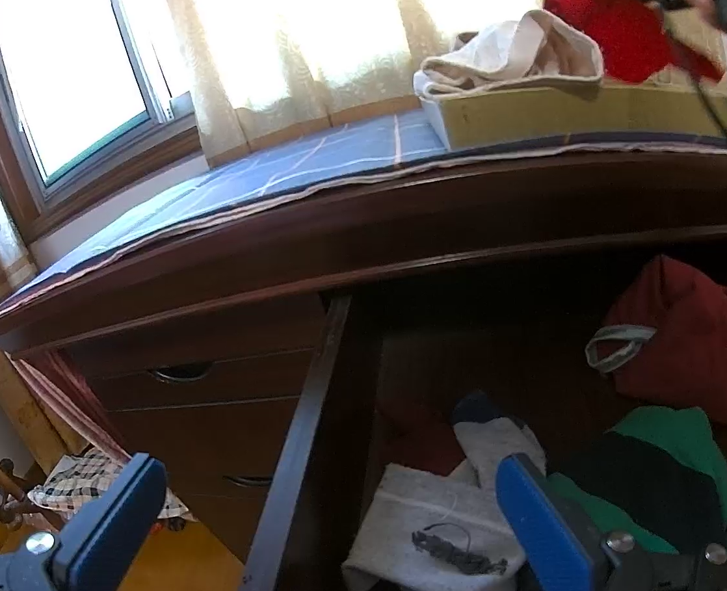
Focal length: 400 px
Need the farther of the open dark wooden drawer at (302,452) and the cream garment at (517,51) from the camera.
the cream garment
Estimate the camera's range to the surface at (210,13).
around 0.602 metres
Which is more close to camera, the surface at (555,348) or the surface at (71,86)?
the surface at (555,348)
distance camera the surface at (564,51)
around 0.173 metres
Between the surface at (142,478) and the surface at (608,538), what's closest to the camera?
the surface at (608,538)
